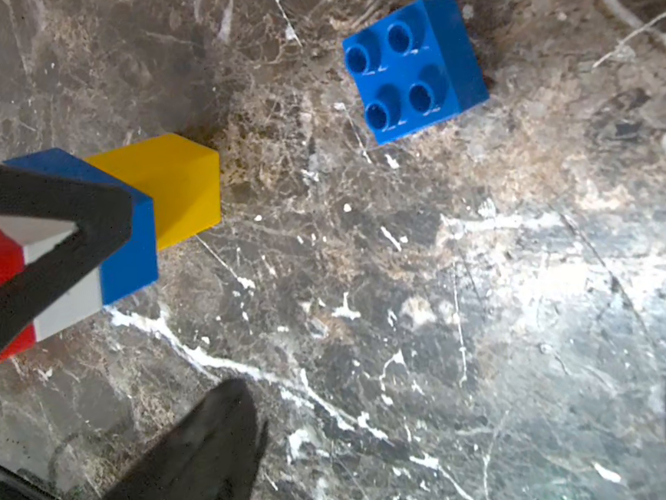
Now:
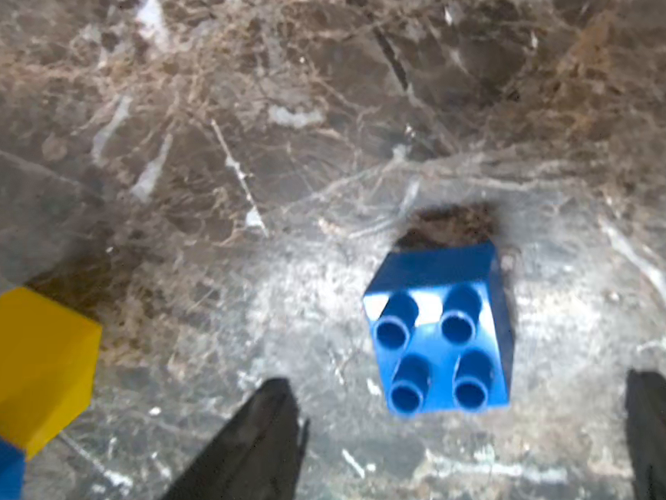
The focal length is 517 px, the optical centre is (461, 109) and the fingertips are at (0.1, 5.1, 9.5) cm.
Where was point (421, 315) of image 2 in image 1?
[379, 41]
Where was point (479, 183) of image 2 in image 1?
out of view
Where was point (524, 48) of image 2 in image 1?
out of view
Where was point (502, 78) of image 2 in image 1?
out of view
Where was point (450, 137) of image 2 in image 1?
out of view
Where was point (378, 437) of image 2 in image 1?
[404, 209]
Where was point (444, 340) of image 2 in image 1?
[393, 53]
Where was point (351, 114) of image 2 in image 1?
out of view
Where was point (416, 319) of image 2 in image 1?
[375, 45]
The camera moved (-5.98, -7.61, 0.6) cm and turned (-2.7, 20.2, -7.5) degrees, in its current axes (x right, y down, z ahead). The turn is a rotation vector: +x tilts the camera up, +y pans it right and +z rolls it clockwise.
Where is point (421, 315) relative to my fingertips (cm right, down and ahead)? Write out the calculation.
Match in image 1: (379, 41)
Lens distortion: small
With the camera's turn undone = (379, 41) rotated by (2.7, -20.2, 7.5) degrees = (184, -19)
Parallax in y = -19 − 315 = -334 px
Pixels from centre = -19 − 109 = -128 px
Depth = (focal length × move down − pixels from centre × move ahead) ÷ parallax = (517 × (-7.61) − (-128) × 0.6) ÷ (-334) = (-3934.37 − (-76.8)) ÷ (-334) = -3857.57 ÷ (-334) = 11.5 cm
Right of the camera ≈ -0.9 cm
Down from the camera ≈ 4.3 cm
From the fingertips = (right, down, depth) − fingertips = (-0.9, 4.3, 11.5) − (0.1, 5.1, 9.5) = (-1.0, -0.8, 2.0) cm
Between the fingers? no
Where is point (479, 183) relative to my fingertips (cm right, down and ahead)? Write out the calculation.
Match in image 1: out of view, so can't triangulate
Estimated depth ≈ 13.6 cm
Right of the camera = (x − centre x) × depth ÷ focal length = (479 − 461) × 13.6 ÷ 517 = 0.5 cm
Down from the camera = (y − centre y) × depth ÷ focal length = (183 − 109) × 13.6 ÷ 517 = 1.9 cm
From the fingertips = (right, down, depth) − fingertips = (0.5, 1.9, 13.6) − (0.1, 5.1, 9.5) = (0.4, -3.2, 4.1) cm
Between the fingers? no
